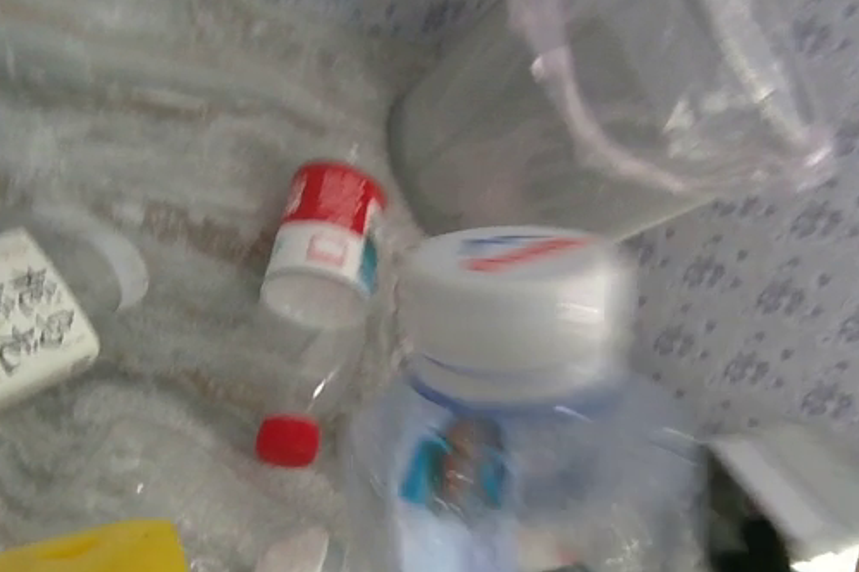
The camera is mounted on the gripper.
How far away does the red cap sit from the point where this was shot?
1: 348 mm
2: 702 mm
1

How wide is the red cap, so I know how far to open the claw?
1: 16 mm
2: 61 mm
3: 31 mm
4: 8 mm
3

What's the range from the camera to the white label @ (21, 329)?
1: 133 mm
2: 94 mm
3: 189 mm
4: 268 mm
4

what is distance between the white label @ (21, 329) and the red cap @ (288, 440)
1: 207 mm
2: 129 mm
2

